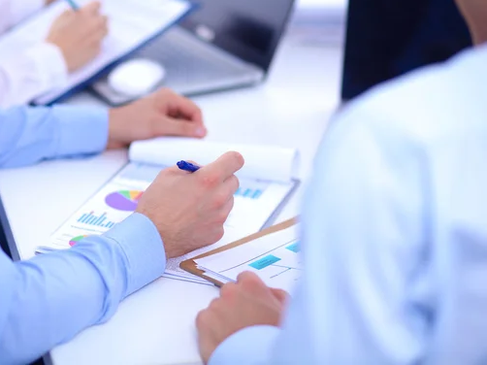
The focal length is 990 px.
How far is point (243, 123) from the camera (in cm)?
141.0
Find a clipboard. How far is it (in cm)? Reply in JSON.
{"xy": [231, 246], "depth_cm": 111.0}
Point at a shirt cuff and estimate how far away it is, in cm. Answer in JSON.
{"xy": [140, 249], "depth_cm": 105.9}
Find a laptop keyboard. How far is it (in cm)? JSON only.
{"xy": [192, 58], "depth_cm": 161.0}
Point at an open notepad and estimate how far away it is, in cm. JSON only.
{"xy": [165, 153], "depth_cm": 127.7}
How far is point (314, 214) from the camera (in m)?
0.805
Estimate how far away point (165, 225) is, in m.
1.094
